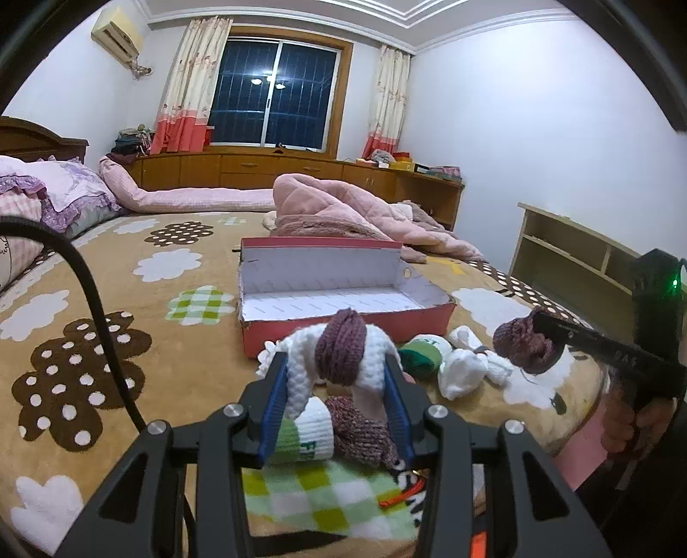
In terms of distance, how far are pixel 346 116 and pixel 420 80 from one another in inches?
39.78

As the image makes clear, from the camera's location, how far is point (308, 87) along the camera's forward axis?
234.7 centimetres

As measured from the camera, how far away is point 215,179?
200.8 cm

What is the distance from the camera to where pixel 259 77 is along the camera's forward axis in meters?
2.116

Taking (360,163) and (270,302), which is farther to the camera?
(360,163)

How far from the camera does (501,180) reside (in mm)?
1511

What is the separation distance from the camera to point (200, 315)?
32.9cm

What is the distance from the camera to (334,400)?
0.652 ft

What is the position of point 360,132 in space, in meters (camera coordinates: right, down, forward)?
(0.321, -1.813, 2.550)

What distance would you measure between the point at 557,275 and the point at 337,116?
8.596ft

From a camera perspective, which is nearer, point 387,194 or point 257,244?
point 257,244

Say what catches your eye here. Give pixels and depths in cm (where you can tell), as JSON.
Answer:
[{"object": "pink quilted coat", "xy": [343, 206], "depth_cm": 60.1}, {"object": "low shelf", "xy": [575, 253]}, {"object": "open red box", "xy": [274, 335]}, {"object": "white knitted roll", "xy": [300, 369], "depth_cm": 10.9}]

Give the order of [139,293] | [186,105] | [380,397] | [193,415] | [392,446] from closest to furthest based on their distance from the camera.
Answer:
[380,397] < [392,446] < [193,415] < [139,293] < [186,105]

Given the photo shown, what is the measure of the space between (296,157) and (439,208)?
4.549 ft

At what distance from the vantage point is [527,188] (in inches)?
51.19

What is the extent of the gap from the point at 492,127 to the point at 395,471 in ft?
7.478

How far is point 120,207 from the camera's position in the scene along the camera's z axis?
85.5 cm

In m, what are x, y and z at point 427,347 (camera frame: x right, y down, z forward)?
(0.104, 0.059, 0.267)
